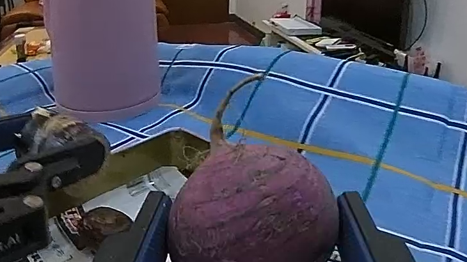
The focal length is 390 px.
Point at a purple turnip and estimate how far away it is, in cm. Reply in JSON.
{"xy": [254, 216], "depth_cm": 9.2}
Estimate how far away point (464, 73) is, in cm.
149.5
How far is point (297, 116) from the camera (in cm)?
40.0
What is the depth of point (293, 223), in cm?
9.4
